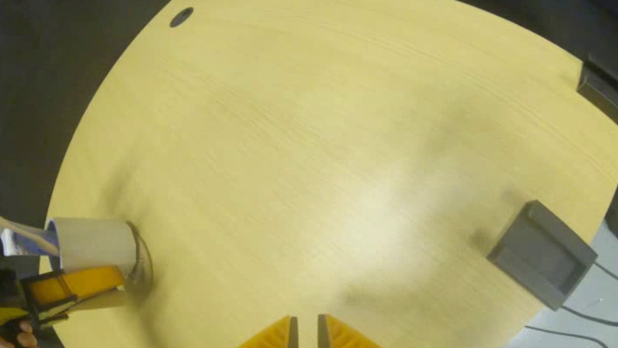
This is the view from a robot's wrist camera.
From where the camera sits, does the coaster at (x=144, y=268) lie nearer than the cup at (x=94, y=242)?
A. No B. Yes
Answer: A
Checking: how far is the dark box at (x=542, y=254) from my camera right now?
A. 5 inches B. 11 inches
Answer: A
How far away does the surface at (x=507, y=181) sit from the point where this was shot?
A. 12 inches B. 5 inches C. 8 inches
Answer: C
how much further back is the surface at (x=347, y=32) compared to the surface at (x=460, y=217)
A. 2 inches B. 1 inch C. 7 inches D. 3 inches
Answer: D
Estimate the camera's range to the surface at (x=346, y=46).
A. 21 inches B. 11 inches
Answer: B
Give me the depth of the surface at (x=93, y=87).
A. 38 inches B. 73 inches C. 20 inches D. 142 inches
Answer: C
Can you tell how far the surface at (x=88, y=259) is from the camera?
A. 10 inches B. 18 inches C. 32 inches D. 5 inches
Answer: A
